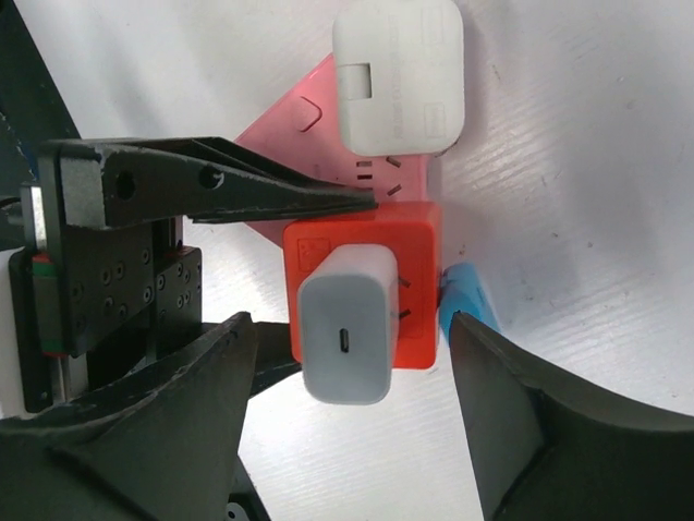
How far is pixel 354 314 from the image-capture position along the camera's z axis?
0.470ft

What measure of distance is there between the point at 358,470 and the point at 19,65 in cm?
38.4

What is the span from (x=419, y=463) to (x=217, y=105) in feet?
0.84

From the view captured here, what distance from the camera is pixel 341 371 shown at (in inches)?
5.75

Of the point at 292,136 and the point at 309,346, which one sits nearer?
the point at 309,346

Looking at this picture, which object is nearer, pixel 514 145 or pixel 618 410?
pixel 618 410

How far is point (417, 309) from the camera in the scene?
18.8 cm

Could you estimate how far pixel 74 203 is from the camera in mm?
129

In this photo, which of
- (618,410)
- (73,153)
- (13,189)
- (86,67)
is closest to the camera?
(618,410)

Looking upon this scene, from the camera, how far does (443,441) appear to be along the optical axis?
28.0 cm

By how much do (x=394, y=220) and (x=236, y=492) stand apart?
0.28m

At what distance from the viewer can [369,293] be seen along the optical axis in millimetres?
142

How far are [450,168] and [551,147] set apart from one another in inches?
1.98

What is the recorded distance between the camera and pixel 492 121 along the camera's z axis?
0.23 metres

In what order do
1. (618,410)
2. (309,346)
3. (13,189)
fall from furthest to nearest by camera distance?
(13,189) → (309,346) → (618,410)

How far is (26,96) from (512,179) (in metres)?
0.36

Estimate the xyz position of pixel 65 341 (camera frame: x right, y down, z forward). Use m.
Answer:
(-0.082, 0.024, 0.139)

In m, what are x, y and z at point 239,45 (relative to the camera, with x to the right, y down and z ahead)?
(-0.064, -0.129, 0.283)

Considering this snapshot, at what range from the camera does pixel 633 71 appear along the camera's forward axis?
208mm

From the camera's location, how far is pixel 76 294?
0.14 metres

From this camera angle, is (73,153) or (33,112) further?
(33,112)

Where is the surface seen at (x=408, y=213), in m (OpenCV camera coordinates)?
(0.025, -0.020, 0.195)

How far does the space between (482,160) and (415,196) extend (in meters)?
0.04
